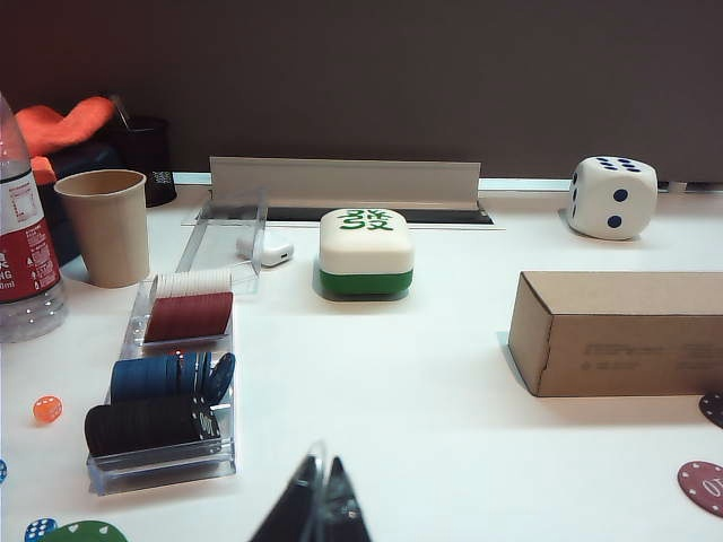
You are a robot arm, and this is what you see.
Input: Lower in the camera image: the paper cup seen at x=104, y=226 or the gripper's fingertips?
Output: The gripper's fingertips.
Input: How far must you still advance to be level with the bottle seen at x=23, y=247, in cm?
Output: Approx. 27.0cm.
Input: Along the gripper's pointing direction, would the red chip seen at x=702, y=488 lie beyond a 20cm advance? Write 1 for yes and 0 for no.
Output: 0
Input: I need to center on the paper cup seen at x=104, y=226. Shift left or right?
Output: Left.
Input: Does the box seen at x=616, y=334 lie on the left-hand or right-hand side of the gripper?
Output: Right.
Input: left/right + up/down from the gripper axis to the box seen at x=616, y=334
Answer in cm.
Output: 16.9cm to the right, 12.2cm down.
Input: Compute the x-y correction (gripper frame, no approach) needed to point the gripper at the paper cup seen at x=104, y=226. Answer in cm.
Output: 22.6cm to the left, 10.3cm down.
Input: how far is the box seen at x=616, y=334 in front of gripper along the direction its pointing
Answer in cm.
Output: Approx. 21.5cm.
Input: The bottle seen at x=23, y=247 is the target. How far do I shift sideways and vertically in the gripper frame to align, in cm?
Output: 24.7cm to the left, 8.7cm down.
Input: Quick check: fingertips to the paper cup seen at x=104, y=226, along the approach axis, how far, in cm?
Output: Approx. 34.6cm.
